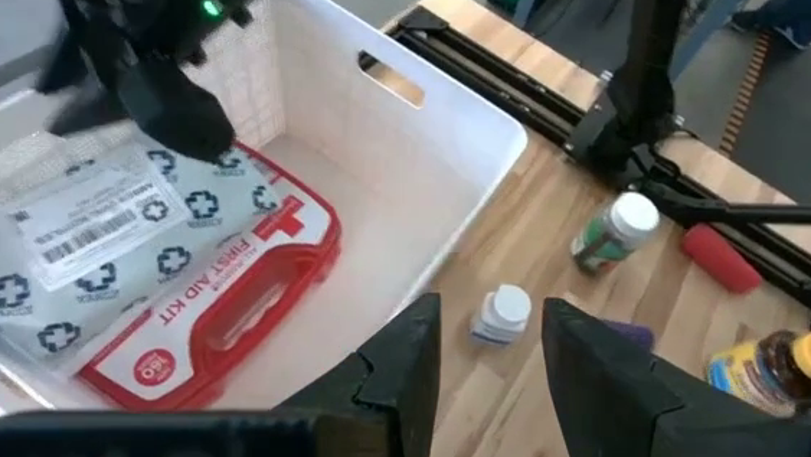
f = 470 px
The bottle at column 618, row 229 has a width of 0.055 meters.
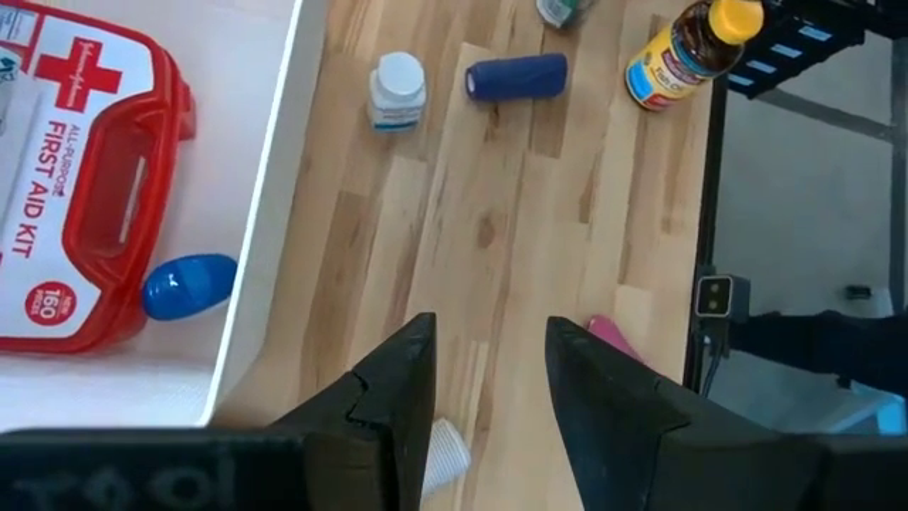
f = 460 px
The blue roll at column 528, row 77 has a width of 0.039 meters.
